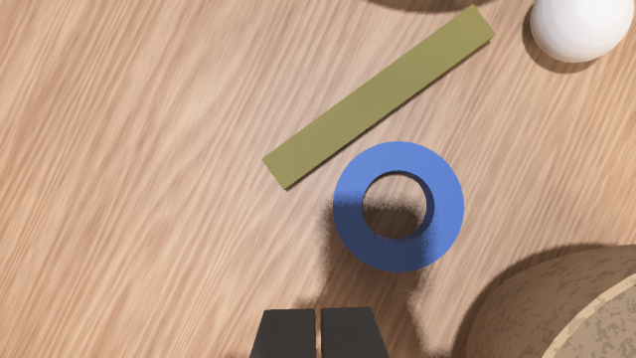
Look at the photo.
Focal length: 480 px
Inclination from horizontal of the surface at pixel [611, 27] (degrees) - 37 deg
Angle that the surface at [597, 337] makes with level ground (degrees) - 0 deg
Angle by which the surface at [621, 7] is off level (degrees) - 25 deg
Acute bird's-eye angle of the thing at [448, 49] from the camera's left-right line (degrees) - 36 deg
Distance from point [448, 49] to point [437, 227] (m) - 0.08m
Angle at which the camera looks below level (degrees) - 87 deg
